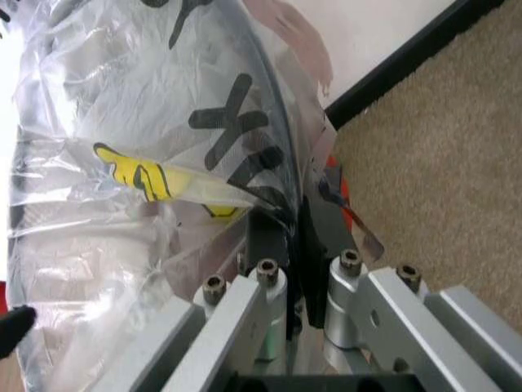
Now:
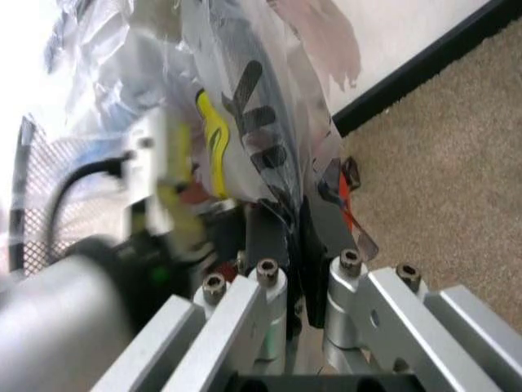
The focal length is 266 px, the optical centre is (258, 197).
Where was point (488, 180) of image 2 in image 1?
[466, 177]
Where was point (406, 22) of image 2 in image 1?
[379, 23]
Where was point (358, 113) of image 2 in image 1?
[337, 115]
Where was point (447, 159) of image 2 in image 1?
[426, 157]
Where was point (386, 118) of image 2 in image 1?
[365, 118]
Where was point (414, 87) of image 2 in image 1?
[392, 86]
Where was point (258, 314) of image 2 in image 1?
on the gripper
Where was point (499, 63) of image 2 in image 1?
[471, 58]
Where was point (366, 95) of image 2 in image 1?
[344, 96]
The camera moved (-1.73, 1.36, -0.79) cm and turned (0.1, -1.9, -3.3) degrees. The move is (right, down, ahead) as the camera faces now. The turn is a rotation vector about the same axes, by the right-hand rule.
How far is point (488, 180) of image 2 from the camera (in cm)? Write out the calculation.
Same point in image 1: (466, 177)
Lens distortion: small
With the camera's turn undone = (466, 177) rotated by (-0.1, 1.9, 3.3) degrees = (481, 190)
Parallax in y = 190 - 180 = 10 px
Pixels from centre = 190 - 197 = -7 px
Depth = (focal length · move down - pixels from centre · move ahead) / parallax = (266 · 1.36 - (-7) · (-0.79)) / 10 = (361.76 - 5.53) / 10 = 356.23 / 10 = 35.6 cm
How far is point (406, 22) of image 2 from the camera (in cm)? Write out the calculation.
Same point in image 1: (379, 23)
Lens distortion: small, but non-square pixels can throw off triangulation
Estimated depth ≈ 37.1 cm
